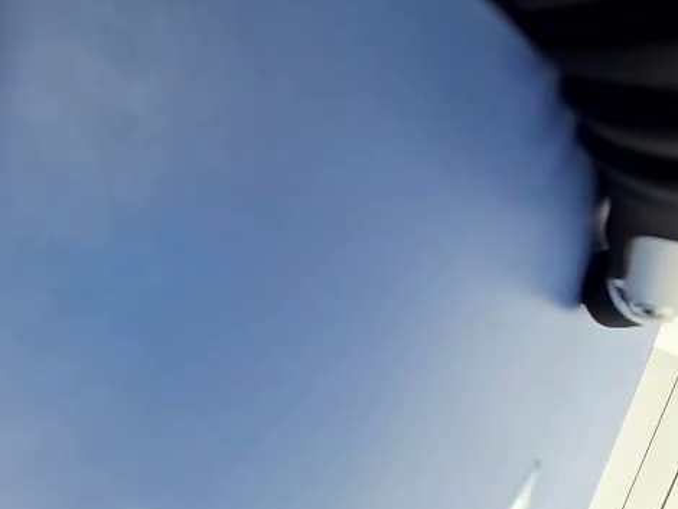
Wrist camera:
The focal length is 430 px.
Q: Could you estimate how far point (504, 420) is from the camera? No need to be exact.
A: 11 cm.
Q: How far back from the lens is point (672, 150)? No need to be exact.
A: 8 cm.
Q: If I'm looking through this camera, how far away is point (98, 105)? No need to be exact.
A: 4 cm.
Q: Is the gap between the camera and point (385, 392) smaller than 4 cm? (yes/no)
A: No.
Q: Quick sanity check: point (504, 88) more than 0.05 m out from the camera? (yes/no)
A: Yes.
